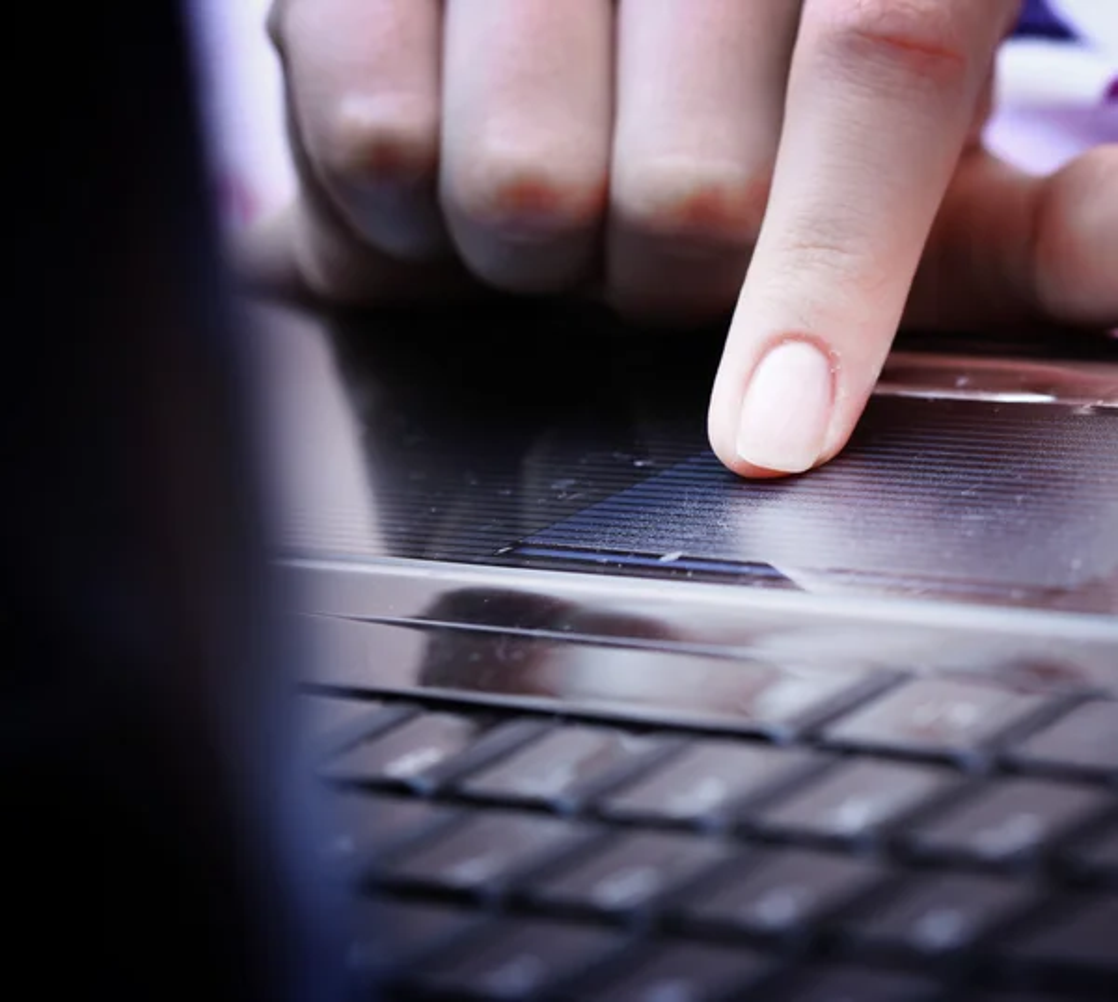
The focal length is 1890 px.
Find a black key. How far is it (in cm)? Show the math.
Position in the image: (936, 717)
Edges: (828, 731), (1046, 704)
Size in the image = √((1046 − 828)² + (731 − 704)²) = 220 px
True size ≈ 1.7 cm
Distance = focal length × true size / size in the image = 1890 × 1.7 / 220 = 14.6 cm
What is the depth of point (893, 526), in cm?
17.1
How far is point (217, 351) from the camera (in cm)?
11.9
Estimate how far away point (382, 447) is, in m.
0.202
